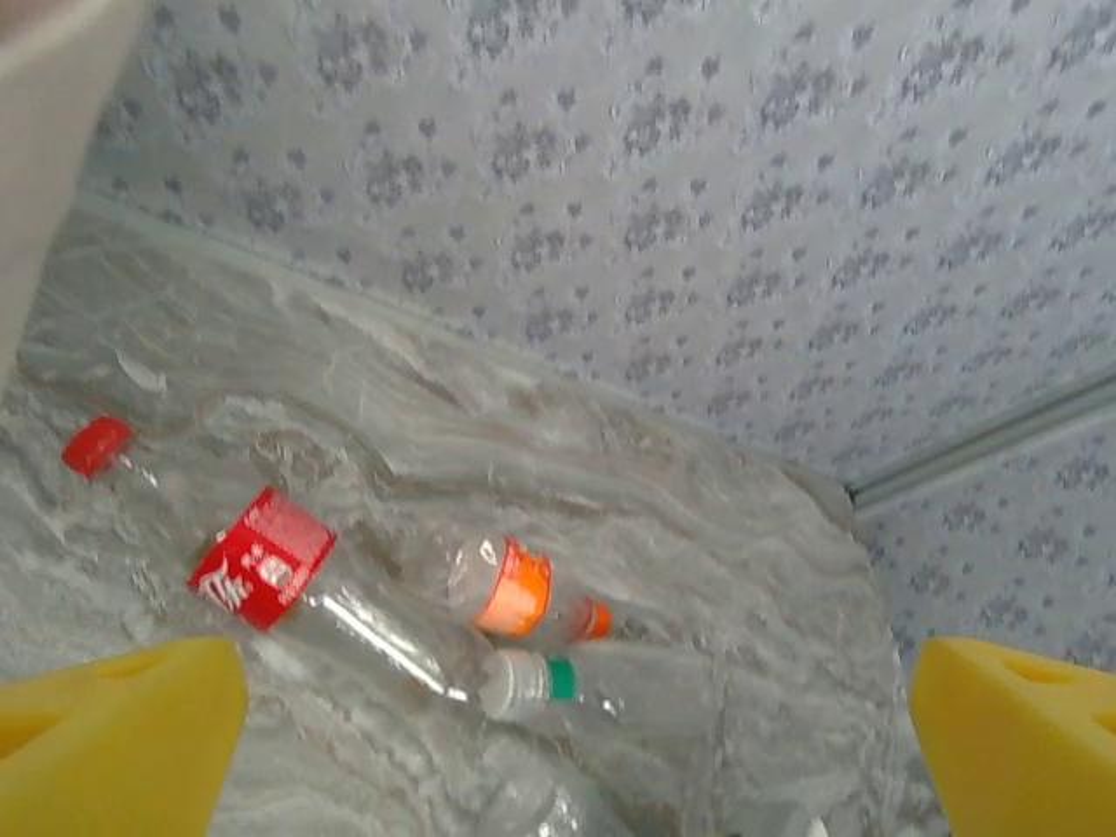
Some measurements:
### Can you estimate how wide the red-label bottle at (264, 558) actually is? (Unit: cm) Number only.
4.7

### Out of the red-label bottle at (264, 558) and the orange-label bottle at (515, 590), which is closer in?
red-label bottle

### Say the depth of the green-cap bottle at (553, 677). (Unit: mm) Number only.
410

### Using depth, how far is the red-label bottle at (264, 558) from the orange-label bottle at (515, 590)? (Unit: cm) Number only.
15.0

